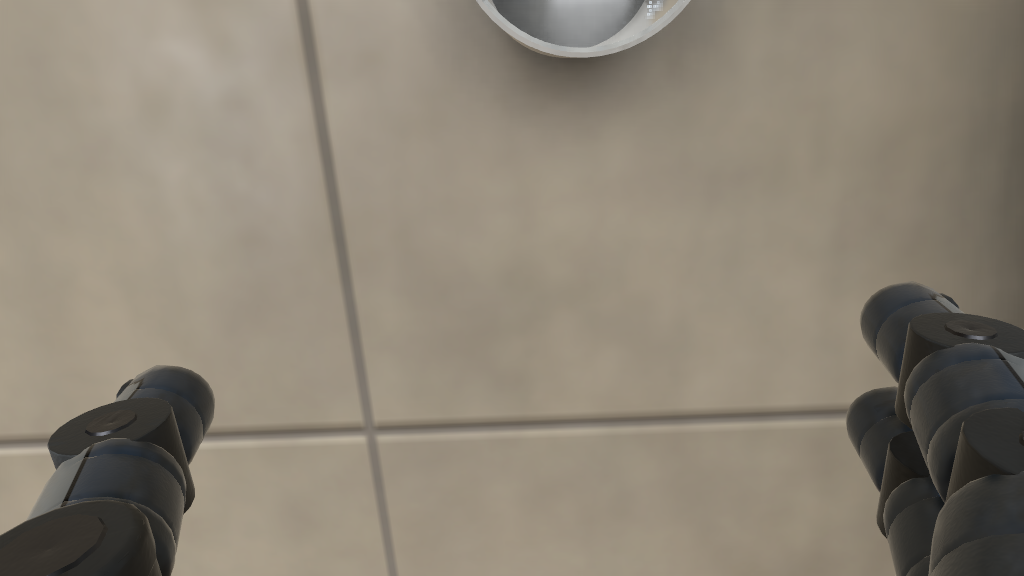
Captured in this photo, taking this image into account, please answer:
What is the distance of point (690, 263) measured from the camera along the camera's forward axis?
31.5 cm

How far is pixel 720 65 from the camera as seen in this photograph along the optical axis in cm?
28.3

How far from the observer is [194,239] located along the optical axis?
319 millimetres

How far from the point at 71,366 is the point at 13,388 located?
0.04m

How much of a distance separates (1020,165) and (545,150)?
0.23 metres

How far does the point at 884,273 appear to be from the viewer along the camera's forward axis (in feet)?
1.03

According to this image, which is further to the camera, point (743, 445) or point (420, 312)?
point (743, 445)

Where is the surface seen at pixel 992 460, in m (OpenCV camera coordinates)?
(0.051, 0.018, 0.064)

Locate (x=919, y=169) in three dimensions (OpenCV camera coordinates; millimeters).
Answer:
(199, -58, 296)

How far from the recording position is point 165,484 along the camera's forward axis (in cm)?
9.5

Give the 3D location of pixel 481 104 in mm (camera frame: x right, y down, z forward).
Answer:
(-15, -88, 292)

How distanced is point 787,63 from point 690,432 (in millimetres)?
201

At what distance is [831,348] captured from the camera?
0.33 m

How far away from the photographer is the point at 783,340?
0.33 meters

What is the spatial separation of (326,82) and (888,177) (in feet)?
0.91

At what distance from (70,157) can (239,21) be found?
11.5 centimetres

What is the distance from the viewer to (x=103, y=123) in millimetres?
300

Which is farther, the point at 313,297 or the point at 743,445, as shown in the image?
the point at 743,445

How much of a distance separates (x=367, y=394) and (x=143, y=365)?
0.13m

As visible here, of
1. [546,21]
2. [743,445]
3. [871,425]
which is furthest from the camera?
[743,445]

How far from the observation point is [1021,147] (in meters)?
0.29

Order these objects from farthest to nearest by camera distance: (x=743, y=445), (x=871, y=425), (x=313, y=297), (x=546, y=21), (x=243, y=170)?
(x=743, y=445) > (x=313, y=297) > (x=243, y=170) > (x=546, y=21) > (x=871, y=425)

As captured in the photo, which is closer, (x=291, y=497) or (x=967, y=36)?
(x=967, y=36)
